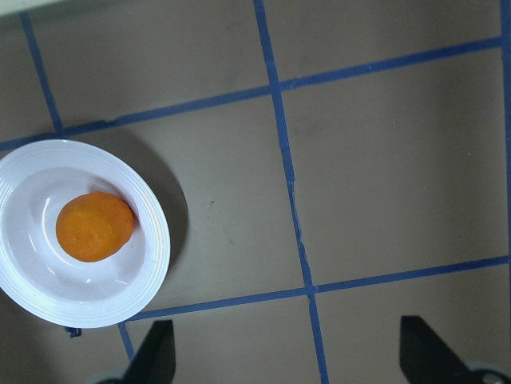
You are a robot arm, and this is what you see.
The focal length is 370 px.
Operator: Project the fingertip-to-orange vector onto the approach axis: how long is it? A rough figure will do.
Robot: Approx. 210 mm
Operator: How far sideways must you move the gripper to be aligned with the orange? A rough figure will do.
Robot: 172 mm left
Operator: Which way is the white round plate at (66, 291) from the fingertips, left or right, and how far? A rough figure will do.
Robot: 243 mm left
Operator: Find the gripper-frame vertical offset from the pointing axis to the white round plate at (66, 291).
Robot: 88 mm down
